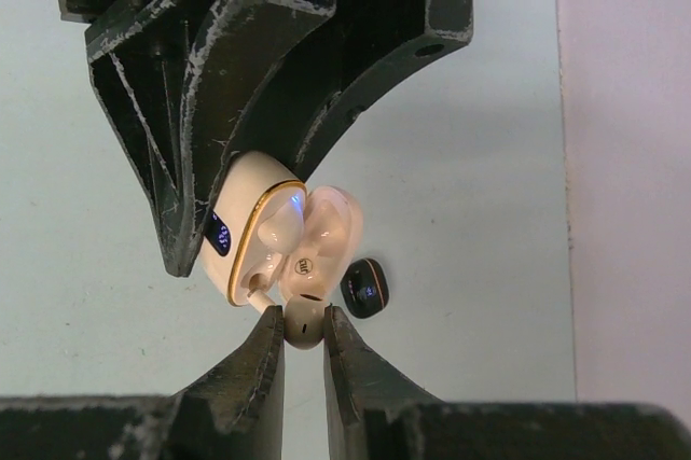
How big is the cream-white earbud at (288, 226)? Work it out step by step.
Real span ≈ 1.5 cm
Edges: (266, 245), (302, 215)
Span in pixels = √((302 - 266)² + (245 - 215)²) = 47 px
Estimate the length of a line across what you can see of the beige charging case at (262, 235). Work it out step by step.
Real span ≈ 4.8 cm
Edges: (216, 214), (344, 273)
Span in pixels = √((344 - 216)² + (273 - 214)²) = 141 px
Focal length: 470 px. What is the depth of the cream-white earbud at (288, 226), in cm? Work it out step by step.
Depth = focal length · real span / span in pixels = 470 · 1.5 / 47 = 15.0 cm
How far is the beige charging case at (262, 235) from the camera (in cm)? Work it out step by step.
Depth = focal length · real span / span in pixels = 470 · 4.8 / 141 = 16.0 cm
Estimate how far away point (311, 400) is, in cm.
42.4
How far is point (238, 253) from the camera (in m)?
0.147
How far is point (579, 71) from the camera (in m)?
0.599
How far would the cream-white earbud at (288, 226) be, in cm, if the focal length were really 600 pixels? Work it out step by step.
Depth = focal length · real span / span in pixels = 600 · 1.5 / 47 = 19.1 cm
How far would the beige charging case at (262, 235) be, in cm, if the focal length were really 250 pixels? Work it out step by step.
Depth = focal length · real span / span in pixels = 250 · 4.8 / 141 = 8.5 cm
